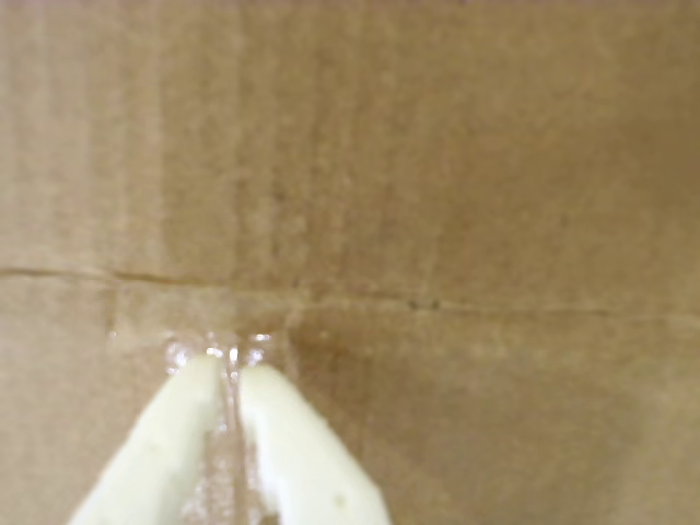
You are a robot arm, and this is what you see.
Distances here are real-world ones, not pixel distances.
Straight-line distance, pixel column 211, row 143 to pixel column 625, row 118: 4.2 cm.
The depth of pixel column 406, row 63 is 9.3 cm.
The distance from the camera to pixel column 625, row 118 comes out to 9.6 cm.
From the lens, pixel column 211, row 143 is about 9.4 cm away.
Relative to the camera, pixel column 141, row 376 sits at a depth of 10.1 cm.
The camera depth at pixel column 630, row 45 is 9.4 cm.
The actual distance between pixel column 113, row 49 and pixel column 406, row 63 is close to 2.9 cm.
